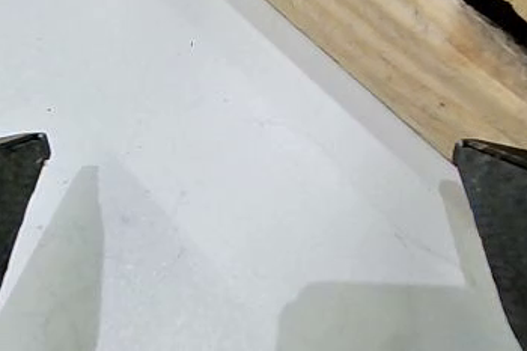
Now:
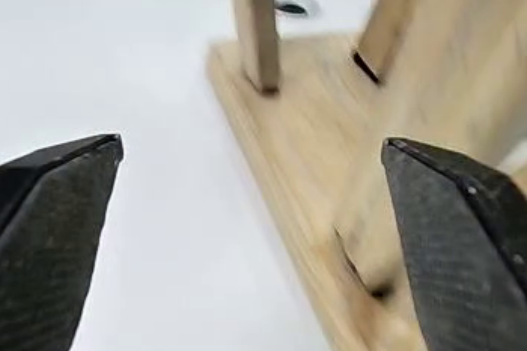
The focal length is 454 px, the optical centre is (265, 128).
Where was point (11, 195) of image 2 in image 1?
on the gripper
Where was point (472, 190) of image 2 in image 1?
on the gripper
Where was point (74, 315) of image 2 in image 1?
on the gripper
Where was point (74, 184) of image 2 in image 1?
on the gripper
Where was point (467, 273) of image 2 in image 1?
on the gripper
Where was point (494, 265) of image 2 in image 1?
on the gripper
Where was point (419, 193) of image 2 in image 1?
on the gripper
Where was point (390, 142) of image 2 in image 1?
on the gripper
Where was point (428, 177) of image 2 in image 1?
on the gripper
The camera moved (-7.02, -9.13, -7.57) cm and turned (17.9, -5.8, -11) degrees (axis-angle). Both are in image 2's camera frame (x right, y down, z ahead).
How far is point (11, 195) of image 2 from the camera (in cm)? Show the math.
In image 1: it moves with the camera, so can't triangulate
Estimated depth ≈ 6.6 cm
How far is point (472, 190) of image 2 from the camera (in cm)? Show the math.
In image 1: it moves with the camera, so can't triangulate
Estimated depth ≈ 6.7 cm
